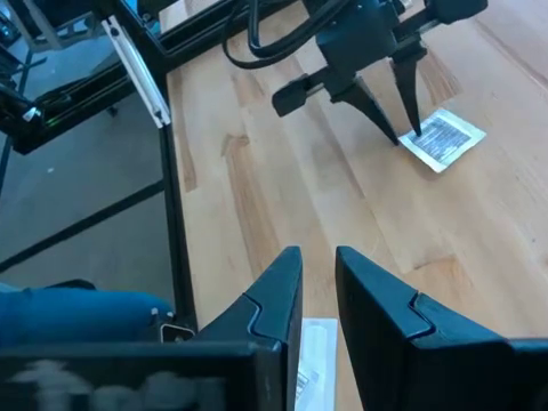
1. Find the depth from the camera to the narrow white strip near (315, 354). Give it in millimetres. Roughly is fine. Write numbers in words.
two hundred eighty-eight millimetres
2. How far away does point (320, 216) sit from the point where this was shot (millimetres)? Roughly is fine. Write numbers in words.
three hundred forty-five millimetres
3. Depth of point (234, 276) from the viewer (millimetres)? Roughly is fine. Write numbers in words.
three hundred fifty-one millimetres
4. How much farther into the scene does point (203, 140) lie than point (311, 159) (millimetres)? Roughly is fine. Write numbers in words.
eighty millimetres
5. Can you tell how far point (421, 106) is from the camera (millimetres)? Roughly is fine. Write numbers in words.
three hundred fifty-seven millimetres
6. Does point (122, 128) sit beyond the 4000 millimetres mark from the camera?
no
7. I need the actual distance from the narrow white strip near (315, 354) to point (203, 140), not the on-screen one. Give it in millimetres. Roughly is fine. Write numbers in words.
two hundred eighty-six millimetres
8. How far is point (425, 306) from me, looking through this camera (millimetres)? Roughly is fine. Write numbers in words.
sixty-nine millimetres
